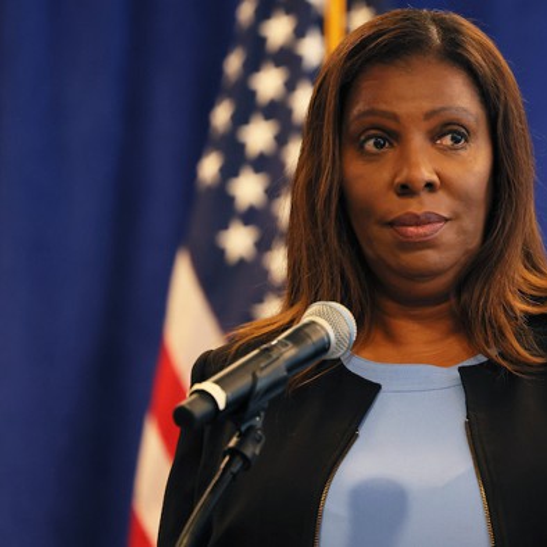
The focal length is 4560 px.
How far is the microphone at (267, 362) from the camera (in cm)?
380.9
